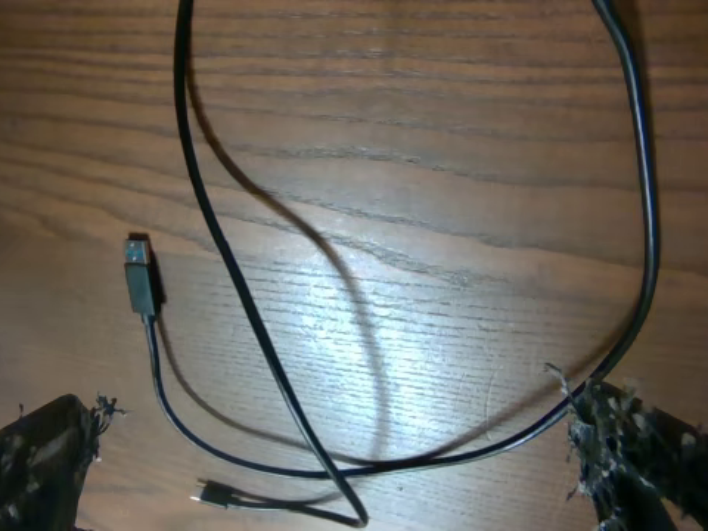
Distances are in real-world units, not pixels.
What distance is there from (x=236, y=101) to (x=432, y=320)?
0.127 m

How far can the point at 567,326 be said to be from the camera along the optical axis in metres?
0.206

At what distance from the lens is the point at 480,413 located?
0.234 metres

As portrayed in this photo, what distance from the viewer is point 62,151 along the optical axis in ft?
0.718

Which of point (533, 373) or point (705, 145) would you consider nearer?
point (705, 145)

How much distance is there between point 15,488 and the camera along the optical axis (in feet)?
0.229

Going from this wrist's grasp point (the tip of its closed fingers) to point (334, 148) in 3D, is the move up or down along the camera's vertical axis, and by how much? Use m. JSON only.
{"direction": "up", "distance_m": 0.082}

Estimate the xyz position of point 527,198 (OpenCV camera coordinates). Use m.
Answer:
(0.066, -0.026, 0.188)

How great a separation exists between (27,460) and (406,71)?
0.534 ft

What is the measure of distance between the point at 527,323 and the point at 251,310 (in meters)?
0.125

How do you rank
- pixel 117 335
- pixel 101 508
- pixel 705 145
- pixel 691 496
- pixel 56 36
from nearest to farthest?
pixel 691 496 → pixel 705 145 → pixel 56 36 → pixel 117 335 → pixel 101 508

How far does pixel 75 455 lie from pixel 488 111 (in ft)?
0.539

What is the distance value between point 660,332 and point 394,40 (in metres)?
0.155

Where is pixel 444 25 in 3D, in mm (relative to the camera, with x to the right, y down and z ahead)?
(31, -84, 168)

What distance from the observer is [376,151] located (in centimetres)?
19.1

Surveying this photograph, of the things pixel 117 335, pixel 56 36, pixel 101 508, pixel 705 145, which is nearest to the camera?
pixel 705 145

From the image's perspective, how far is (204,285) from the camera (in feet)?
0.770

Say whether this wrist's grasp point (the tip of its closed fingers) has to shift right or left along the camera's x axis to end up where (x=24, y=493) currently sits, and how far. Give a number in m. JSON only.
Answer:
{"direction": "left", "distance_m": 0.046}

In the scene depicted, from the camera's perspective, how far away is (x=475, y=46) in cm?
16.9

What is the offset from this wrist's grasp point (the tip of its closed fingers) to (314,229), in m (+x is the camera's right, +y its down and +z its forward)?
(-0.011, -0.050, 0.116)

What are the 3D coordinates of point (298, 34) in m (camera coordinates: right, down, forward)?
(-0.021, -0.087, 0.178)

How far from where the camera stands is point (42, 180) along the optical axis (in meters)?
0.228

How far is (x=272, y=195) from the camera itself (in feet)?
0.681

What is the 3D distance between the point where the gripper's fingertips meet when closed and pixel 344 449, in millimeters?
179

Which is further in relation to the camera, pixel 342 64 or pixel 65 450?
pixel 342 64

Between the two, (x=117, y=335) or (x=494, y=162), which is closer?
(x=494, y=162)

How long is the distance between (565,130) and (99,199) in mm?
207
